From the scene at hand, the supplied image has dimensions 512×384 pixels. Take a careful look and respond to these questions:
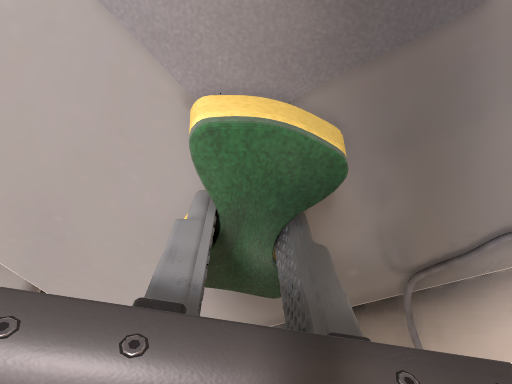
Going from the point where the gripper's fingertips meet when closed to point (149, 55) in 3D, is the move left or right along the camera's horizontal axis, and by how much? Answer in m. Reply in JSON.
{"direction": "left", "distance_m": 0.049}

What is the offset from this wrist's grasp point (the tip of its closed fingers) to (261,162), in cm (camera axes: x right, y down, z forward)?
(0.6, -2.3, -3.2)

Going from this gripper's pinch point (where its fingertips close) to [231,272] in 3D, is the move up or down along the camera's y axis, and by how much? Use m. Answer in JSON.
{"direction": "down", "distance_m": 0.029}

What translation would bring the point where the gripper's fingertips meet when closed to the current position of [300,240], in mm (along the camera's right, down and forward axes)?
(21, 7, -28)

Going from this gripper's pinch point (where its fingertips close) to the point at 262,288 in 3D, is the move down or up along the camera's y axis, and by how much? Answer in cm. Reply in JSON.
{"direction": "down", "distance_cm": 3.8}

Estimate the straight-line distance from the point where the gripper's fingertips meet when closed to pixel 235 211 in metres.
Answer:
0.021

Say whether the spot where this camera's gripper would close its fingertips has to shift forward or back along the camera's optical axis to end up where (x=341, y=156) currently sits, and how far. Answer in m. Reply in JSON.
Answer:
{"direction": "back", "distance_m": 0.036}

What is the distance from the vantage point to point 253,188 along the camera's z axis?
128 mm

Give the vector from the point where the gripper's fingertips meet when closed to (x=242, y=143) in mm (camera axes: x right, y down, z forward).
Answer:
(-1, -29, -37)

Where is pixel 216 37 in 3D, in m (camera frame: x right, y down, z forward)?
(-0.019, -0.073, 0.152)

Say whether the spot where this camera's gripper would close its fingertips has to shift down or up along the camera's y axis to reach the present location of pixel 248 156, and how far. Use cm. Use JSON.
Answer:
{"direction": "up", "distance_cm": 2.5}

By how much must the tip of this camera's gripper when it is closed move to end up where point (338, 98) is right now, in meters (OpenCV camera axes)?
(0.048, -0.062, 0.019)

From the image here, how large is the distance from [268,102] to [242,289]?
9.8cm

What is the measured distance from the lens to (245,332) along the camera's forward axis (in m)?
0.062

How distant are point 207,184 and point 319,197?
0.142 feet

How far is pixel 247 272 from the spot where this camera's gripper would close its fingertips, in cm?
3.0

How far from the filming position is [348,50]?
155 millimetres

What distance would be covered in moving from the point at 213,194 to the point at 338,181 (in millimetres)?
48

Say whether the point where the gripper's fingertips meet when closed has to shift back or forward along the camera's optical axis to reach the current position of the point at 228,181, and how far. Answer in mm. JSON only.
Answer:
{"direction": "back", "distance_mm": 29}

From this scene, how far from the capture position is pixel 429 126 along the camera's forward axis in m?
0.180
